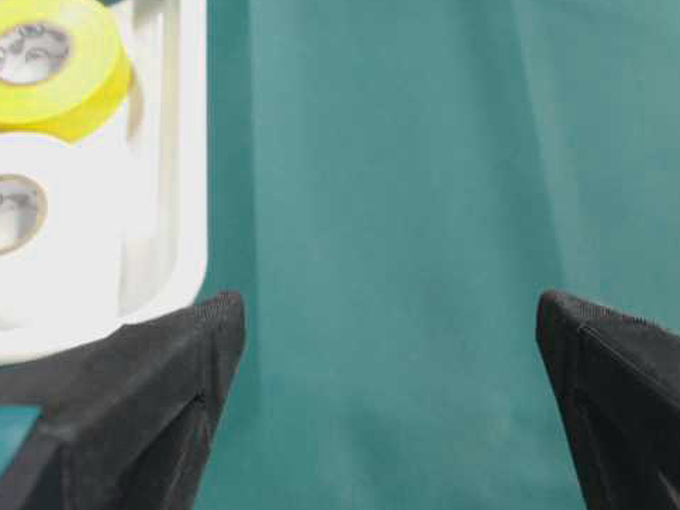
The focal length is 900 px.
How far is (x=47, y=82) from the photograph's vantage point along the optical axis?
368mm

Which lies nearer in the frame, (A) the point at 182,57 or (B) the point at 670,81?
(A) the point at 182,57

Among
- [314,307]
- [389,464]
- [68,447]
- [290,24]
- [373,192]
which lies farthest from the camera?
[290,24]

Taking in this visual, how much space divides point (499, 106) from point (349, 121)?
63mm

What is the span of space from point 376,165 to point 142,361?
25.1 centimetres

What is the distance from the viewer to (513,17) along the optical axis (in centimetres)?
40.0

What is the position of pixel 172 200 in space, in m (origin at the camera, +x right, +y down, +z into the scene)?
(-0.065, -0.021, 0.352)

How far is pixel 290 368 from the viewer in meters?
0.318

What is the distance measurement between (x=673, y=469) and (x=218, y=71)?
1.035ft

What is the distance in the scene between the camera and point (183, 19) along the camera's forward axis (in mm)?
356

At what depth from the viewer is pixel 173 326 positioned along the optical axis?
0.138 m

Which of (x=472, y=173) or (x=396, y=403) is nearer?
(x=396, y=403)

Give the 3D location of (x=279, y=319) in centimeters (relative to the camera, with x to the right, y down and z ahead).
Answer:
(-2.2, 2.3, 32.8)

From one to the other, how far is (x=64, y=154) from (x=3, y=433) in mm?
273

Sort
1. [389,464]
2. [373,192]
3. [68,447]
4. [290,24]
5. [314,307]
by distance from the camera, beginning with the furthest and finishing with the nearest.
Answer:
[290,24] > [373,192] > [314,307] > [389,464] > [68,447]

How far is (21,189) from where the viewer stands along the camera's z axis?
0.349 meters

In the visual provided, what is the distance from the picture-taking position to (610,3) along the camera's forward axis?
0.400 meters

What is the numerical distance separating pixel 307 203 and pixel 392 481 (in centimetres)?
11.6

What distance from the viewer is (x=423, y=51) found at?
393mm

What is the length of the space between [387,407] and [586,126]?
0.147 metres

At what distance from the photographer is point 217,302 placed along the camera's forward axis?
15.5 centimetres

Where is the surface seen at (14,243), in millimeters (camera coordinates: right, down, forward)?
(-124, -5, 344)
